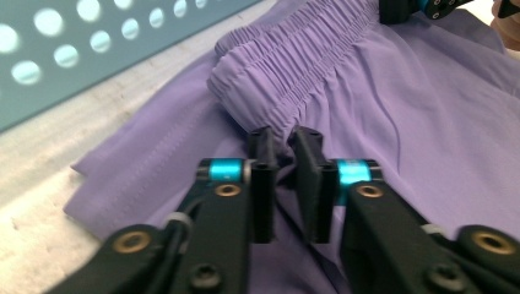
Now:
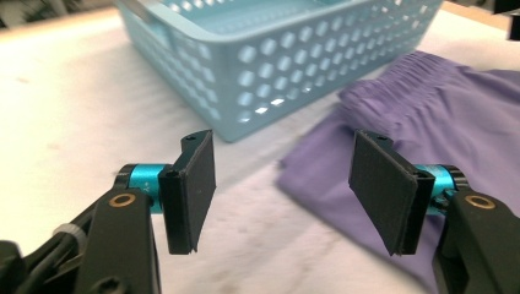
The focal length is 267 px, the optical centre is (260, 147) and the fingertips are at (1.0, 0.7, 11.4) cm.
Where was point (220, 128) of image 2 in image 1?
out of view
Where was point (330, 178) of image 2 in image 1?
[160, 191]
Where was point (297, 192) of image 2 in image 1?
[95, 225]
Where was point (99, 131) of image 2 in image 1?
out of view
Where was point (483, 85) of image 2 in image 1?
[415, 40]
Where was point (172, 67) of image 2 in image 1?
out of view
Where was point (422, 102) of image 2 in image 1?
[333, 68]
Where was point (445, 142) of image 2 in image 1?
[360, 128]
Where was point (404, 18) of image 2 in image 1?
out of view
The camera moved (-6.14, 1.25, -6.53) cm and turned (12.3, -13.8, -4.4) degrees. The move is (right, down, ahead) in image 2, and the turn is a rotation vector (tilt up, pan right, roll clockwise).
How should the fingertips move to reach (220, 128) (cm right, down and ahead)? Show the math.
Same point in image 1: out of view, so can't triangulate
Depth by eye ≈ 19.0 cm
Right of the camera = (x - centre x) · depth / focal length = (220 - 260) · 19.0 / 267 = -2.8 cm
Down from the camera = (y - centre y) · depth / focal length = (128 - 147) · 19.0 / 267 = -1.4 cm
From the fingertips = (right, down, depth) - fingertips = (-2.8, -1.4, 19.0) - (1.0, 0.7, 11.4) = (-3.8, -2.1, 7.6) cm
Is that point where the fingertips would close? no
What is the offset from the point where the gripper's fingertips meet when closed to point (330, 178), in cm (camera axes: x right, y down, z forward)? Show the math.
Same point in image 1: (160, 191)
Lens distortion: small
Without the rotation = (160, 191) rotated by (-12.3, 13.8, 4.4) degrees = (220, 243)
Shift in x = 220 - 330 = -110 px
Pixels from centre = 220 - 260 = -40 px
Depth = (focal length · move right - pixels from centre · move ahead) / shift = (267 · (-6.14) - (-40) · (-6.53)) / (-110) = (-1639.38 - 261.2) / (-110) = -1900.58 / (-110) = 17.3 cm
Right of the camera = (x - centre x) · depth / focal length = (330 - 260) · 17.3 / 267 = 4.5 cm
Down from the camera = (y - centre y) · depth / focal length = (178 - 147) · 17.3 / 267 = 2.0 cm
From the fingertips = (right, down, depth) - fingertips = (4.5, 2.0, 17.3) - (1.0, 0.7, 11.4) = (3.5, 1.3, 5.9) cm
Is that point where the fingertips would close? no
